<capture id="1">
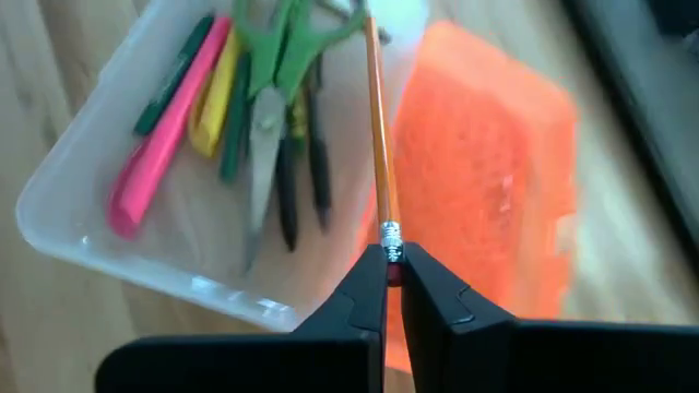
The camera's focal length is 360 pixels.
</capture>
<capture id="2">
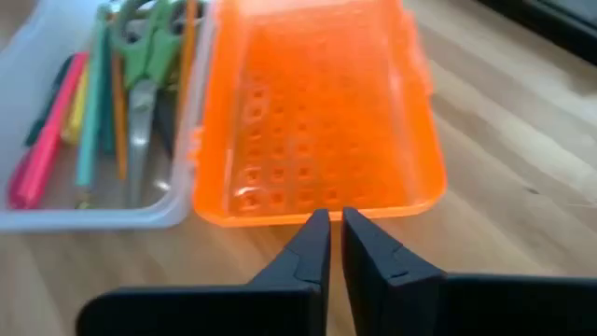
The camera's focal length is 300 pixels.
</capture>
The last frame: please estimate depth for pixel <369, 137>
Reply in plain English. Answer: 20.7 cm, roughly.
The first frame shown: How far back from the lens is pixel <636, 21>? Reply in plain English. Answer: Roughly 36.0 cm from the viewpoint.
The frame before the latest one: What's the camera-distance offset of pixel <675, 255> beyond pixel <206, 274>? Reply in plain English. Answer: The gap is 13.4 cm.
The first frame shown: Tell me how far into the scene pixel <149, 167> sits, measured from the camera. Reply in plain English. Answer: Its depth is about 17.1 cm.
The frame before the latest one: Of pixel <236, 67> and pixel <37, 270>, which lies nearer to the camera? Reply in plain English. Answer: Pixel <37, 270> is nearer.
